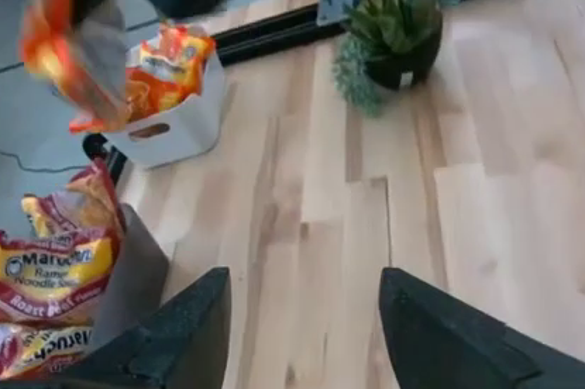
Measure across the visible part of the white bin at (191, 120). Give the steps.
True span ≈ 16.1 cm
Edges: (131, 161), (225, 91)
Span in pixels = √((225 - 131)² + (161 - 91)²) = 117 px
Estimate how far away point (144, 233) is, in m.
0.45
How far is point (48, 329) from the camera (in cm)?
39.8
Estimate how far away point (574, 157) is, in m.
0.39
